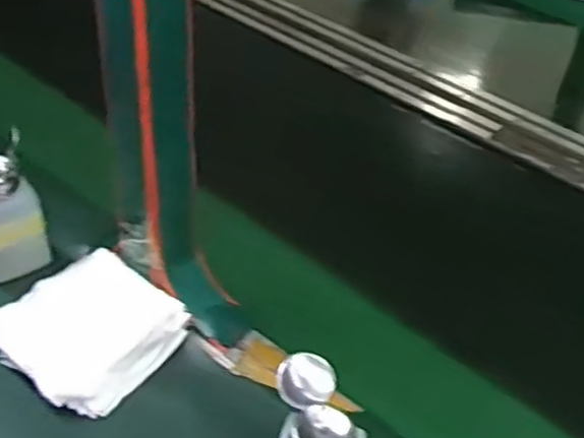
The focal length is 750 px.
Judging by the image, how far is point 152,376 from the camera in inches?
22.22

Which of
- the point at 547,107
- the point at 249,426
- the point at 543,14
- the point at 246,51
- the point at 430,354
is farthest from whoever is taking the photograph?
the point at 547,107

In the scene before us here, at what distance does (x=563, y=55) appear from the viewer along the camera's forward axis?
4.483 ft

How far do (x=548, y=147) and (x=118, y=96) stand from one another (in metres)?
0.52

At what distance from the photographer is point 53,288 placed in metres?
0.59

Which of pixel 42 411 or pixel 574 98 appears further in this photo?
pixel 574 98

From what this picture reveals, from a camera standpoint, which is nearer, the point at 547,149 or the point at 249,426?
the point at 249,426

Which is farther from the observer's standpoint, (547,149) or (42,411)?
(547,149)

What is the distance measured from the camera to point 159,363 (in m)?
0.57

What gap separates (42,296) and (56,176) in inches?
3.73

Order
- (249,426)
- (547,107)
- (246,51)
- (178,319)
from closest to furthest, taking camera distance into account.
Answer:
(249,426) < (178,319) < (246,51) < (547,107)

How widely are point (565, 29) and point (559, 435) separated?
32.73 inches

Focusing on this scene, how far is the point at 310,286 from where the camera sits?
0.69m

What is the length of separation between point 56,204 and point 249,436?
0.25 meters

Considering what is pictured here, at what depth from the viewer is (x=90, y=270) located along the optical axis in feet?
1.98

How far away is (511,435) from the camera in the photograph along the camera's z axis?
0.77 metres

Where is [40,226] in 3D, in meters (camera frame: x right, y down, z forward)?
(-0.206, 0.006, 0.611)

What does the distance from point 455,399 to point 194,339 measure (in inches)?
11.96

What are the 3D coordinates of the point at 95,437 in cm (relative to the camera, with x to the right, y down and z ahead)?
(-13.7, 15.2, 51.6)

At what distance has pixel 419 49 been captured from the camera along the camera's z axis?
2.10 m

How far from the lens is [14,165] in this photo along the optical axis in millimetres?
576

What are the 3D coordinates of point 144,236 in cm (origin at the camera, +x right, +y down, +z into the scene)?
(-11.6, 1.4, 58.8)

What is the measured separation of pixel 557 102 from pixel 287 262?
88.1 cm
